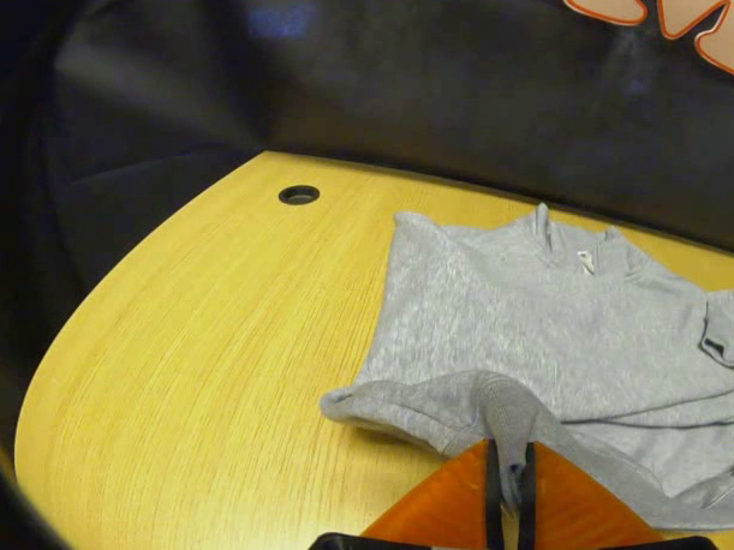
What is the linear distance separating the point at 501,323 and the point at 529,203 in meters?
0.289

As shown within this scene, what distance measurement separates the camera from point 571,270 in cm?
33.4

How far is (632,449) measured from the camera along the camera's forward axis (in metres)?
0.182

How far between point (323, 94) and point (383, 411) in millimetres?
459

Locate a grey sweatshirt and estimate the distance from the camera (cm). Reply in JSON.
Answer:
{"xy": [578, 341], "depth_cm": 25.4}

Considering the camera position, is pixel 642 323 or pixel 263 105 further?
pixel 263 105

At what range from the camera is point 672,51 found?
0.280 metres

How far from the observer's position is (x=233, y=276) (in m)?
0.343

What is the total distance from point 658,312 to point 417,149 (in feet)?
1.225

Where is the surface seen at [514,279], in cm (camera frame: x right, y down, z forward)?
(12.9, 0.4, 32.0)

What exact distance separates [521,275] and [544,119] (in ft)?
0.808

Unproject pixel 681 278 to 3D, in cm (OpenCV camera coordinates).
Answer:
(34.4, 0.1, 32.2)

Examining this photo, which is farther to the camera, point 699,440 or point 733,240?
point 733,240

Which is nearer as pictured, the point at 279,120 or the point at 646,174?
the point at 646,174

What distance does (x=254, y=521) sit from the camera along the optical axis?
0.173m

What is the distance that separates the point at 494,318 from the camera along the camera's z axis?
26.3cm

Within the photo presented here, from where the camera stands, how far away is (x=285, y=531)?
0.169 meters

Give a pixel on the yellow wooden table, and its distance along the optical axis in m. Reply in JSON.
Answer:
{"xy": [206, 378], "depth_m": 0.253}

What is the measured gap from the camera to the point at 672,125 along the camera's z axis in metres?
0.338
